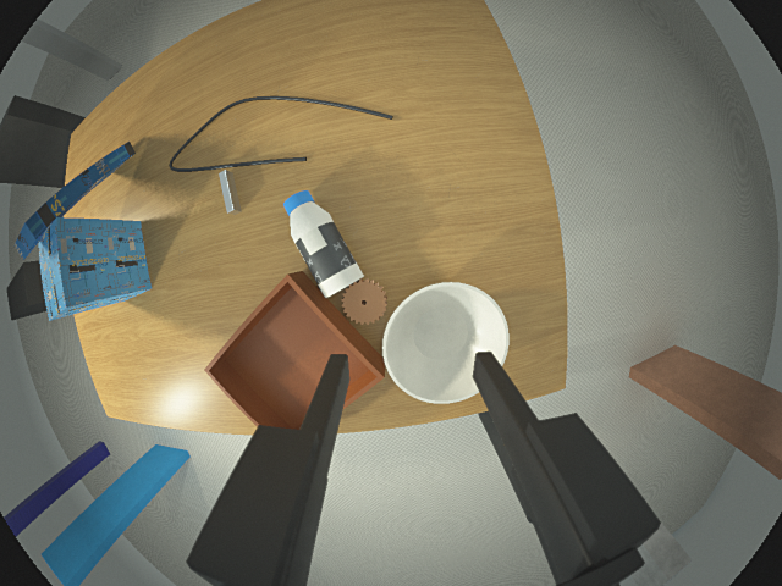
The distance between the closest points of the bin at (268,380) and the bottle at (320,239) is 0.7 cm.
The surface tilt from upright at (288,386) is 90 deg.
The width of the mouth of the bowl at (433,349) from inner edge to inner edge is 11.9 cm.
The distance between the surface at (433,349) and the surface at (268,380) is 20.5 cm.
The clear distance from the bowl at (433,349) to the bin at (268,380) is 0.7 cm.
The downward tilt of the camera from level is 82 deg.
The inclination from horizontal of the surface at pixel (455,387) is 63 deg.
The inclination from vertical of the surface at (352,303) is 90 deg.
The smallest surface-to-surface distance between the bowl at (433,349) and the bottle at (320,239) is 4.5 cm.
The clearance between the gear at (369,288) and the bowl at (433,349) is 1.8 cm.
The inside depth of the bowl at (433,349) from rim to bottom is 4.4 cm.
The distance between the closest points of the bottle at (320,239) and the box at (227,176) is 6.6 cm.
